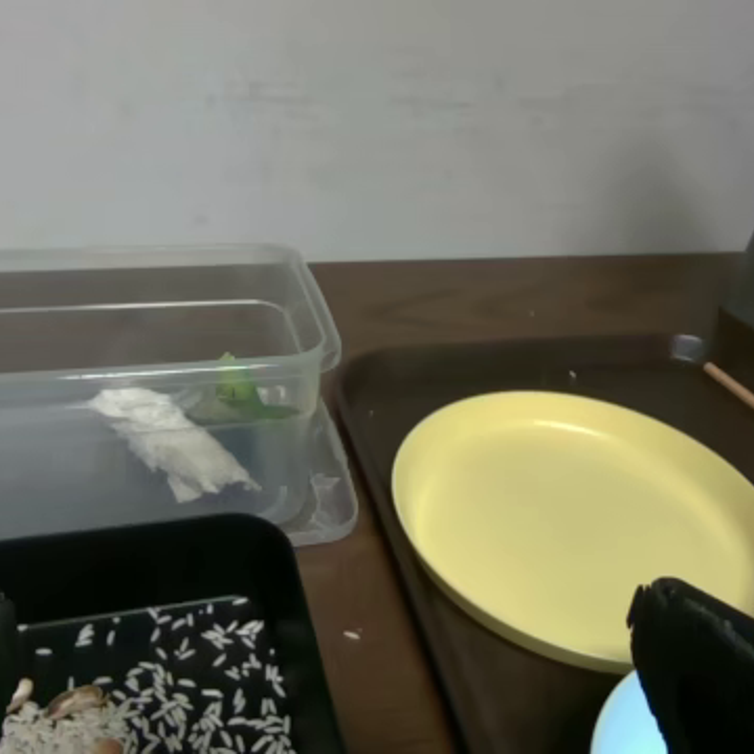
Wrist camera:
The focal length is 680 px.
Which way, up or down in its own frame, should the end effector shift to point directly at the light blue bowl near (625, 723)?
You'd move down.
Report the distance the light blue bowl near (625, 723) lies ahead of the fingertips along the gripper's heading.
Close to 7.0 cm.
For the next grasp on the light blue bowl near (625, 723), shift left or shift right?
The answer is right.
